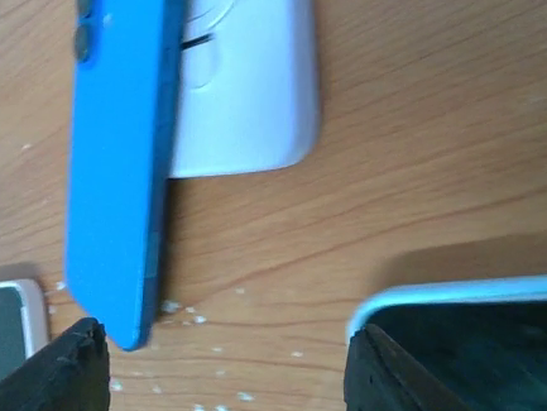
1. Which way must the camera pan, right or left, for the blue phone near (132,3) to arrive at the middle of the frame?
left
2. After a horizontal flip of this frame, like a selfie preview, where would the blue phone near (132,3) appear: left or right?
right
